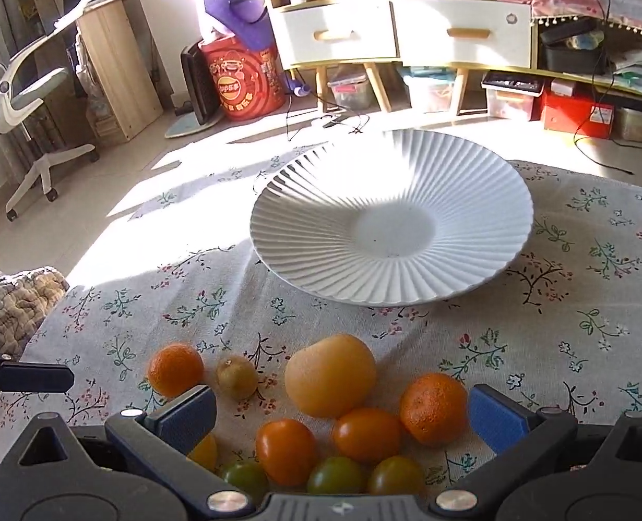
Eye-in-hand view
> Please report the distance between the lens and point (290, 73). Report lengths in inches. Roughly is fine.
48in from the camera.
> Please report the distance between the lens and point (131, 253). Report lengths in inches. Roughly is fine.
14in from the camera.
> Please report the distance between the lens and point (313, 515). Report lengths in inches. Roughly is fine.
2in from the camera.
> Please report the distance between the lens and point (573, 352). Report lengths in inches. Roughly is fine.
8in from the camera.
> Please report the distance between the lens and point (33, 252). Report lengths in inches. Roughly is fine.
45in from the camera.
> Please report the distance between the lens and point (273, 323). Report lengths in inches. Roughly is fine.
10in from the camera.
